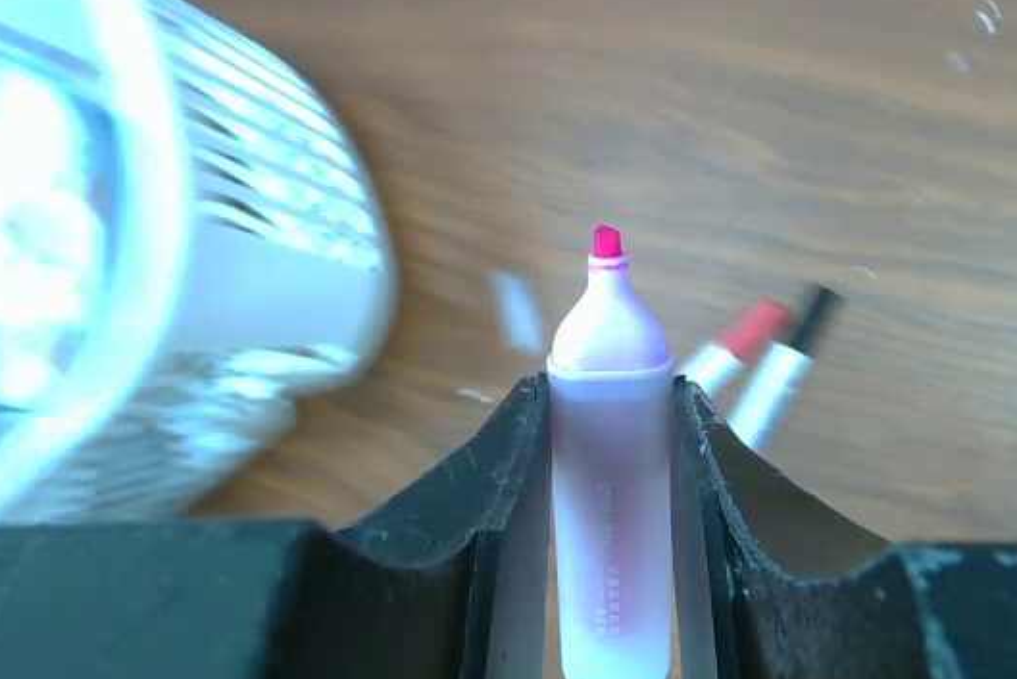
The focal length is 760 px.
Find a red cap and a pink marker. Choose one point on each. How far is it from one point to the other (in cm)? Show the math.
Red cap: pixel (760, 324), depth ≈ 34.8 cm
Pink marker: pixel (610, 362), depth ≈ 13.7 cm
Offset in the image plane ≈ 6.6 cm
Depth offset = 34.8 - 13.7 = 21.1 cm
Total distance = √(offset in the image plane² + depth offset²) = √(6.6² + 21.1²) = 22.1 cm
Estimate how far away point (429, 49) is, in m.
0.460
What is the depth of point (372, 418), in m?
0.442
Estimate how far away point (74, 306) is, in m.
0.454
